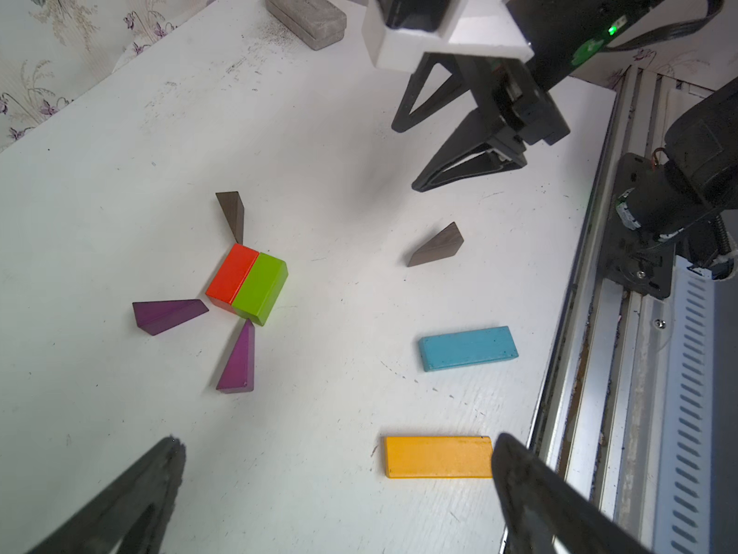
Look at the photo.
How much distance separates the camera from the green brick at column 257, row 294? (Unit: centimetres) About 30.4 centimetres.
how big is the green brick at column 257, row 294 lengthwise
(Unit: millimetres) About 63 millimetres.
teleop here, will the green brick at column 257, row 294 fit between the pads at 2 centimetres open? No.
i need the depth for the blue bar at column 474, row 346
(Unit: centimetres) About 30.2 centimetres.
